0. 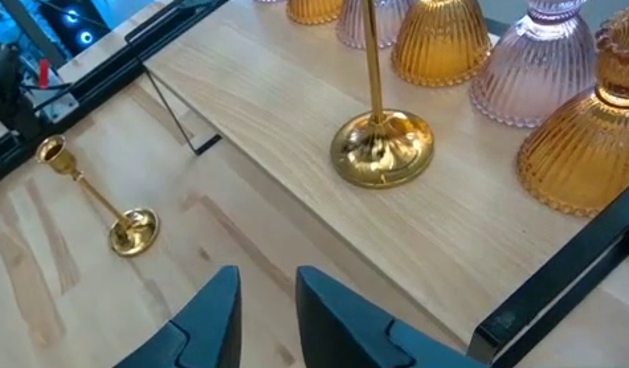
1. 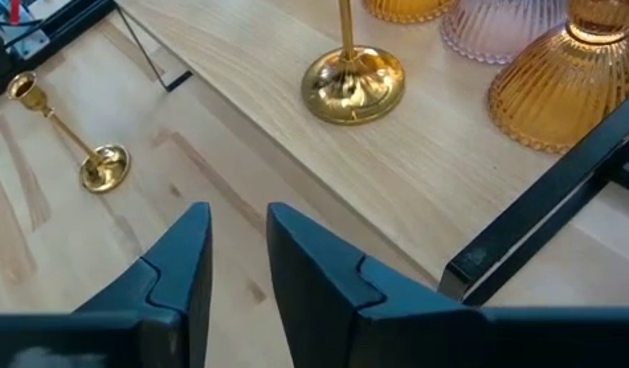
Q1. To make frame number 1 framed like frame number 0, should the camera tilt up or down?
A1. up

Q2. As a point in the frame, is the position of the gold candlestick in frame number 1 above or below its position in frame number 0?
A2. above

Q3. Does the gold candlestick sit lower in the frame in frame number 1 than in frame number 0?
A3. no

